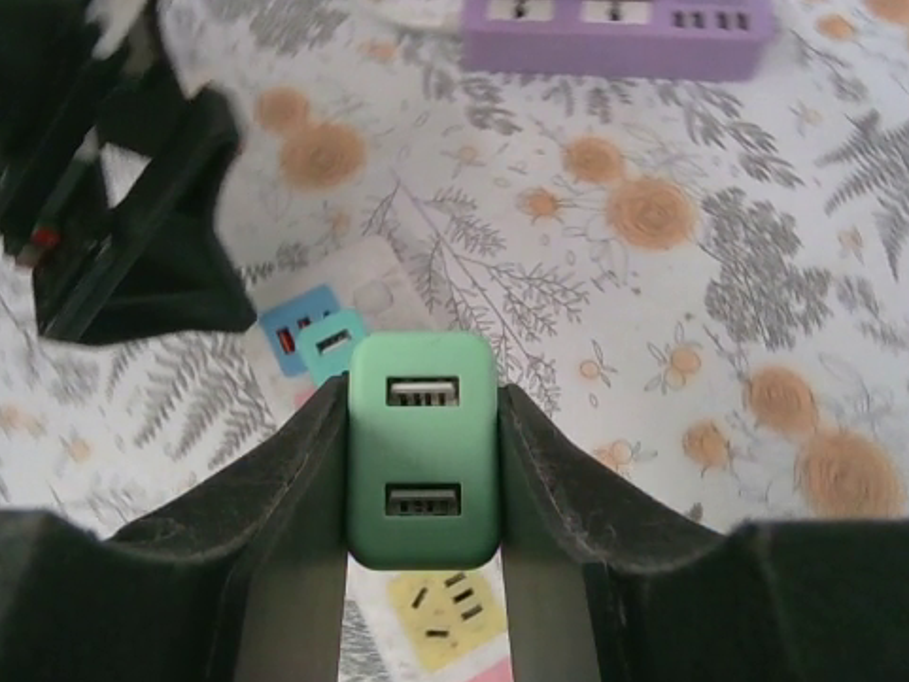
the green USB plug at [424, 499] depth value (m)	0.123
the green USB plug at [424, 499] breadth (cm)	2.5
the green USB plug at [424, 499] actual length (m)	0.039
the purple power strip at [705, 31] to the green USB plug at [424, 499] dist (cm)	33.4
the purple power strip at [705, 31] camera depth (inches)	14.8
